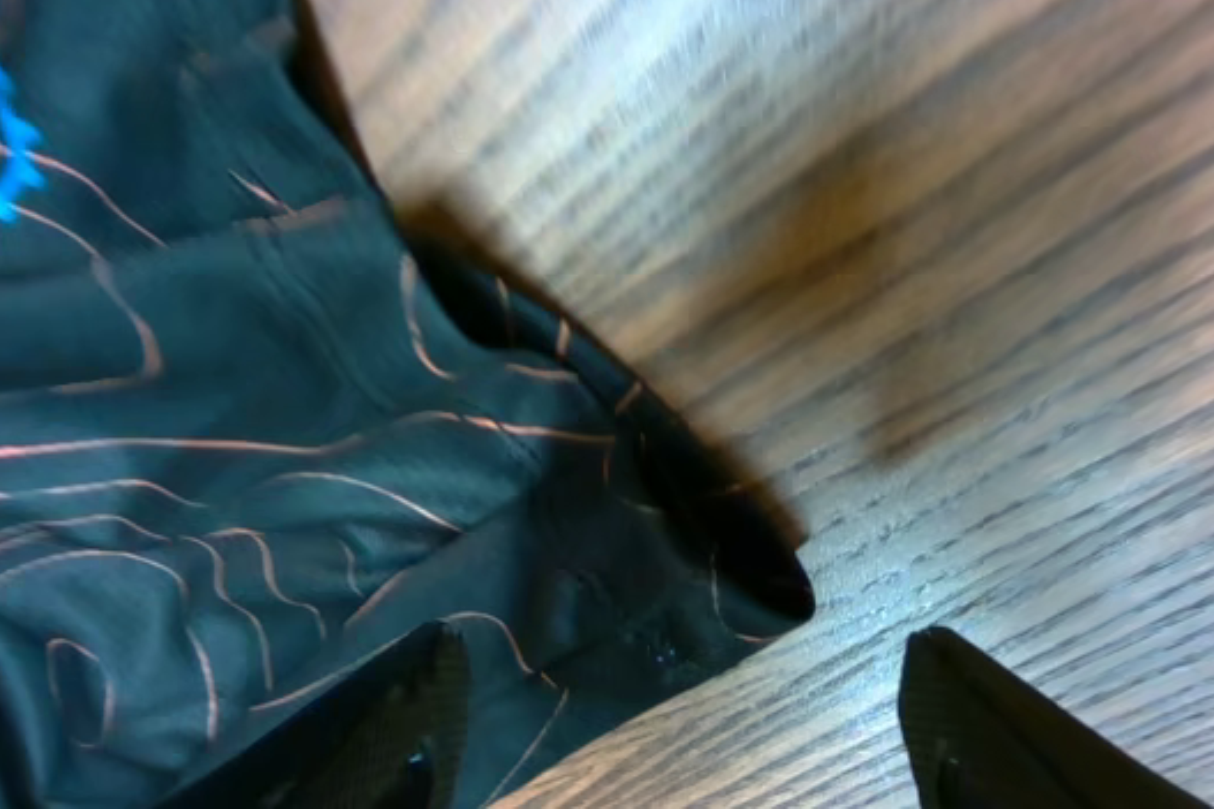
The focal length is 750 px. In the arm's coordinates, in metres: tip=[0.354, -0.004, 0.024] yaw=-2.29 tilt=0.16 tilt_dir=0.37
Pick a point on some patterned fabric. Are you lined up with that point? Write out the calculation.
Patterned fabric: at (307, 452)
Spot straight below the gripper: (696, 594)
Error right in the picture ≈ -0.066 m
Error up in the picture ≈ 0.014 m
Picture right, in the arm's axes = (cos(yaw), sin(yaw)) = (cos(-2.29), sin(-2.29)) = (-0.659, -0.752)
Picture up, in the arm's axes = (-sin(yaw), cos(yaw)) = (0.752, -0.659)
Move = error right * picture right + error up * picture up = -0.066 * (-0.659, -0.752) + 0.014 * (0.752, -0.659) = (0.054, 0.040) m
Target = tip + move = (0.354, -0.004) + (0.054, 0.040) = (0.408, 0.036) m
Length of the move = sqrt(0.054^2 + 0.040^2) = 0.067 m
Lined up (within 0.02 m)? 0.067 >= 0.02, so no
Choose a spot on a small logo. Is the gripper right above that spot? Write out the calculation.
Small logo: at (5, 132)
Spot straight below the gripper: (696, 594)
Error right in the picture ≈ -0.113 m
Error up in the picture ≈ 0.063 m
Picture right, in the arm's axes = (cos(yaw), sin(yaw)) = (cos(-2.29), sin(-2.29)) = (-0.659, -0.752)
Picture up, in the arm's axes = (-sin(yaw), cos(yaw)) = (0.752, -0.659)
Move = error right * picture right + error up * picture up = -0.113 * (-0.659, -0.752) + 0.063 * (0.752, -0.659) = (0.122, 0.043) m
Target = tip + move = (0.354, -0.004) + (0.122, 0.043) = (0.476, 0.039) m
Length of the move = sqrt(0.122^2 + 0.043^2) = 0.129 m
Lined up (within 0.02 m)? 0.129 >= 0.02, so no
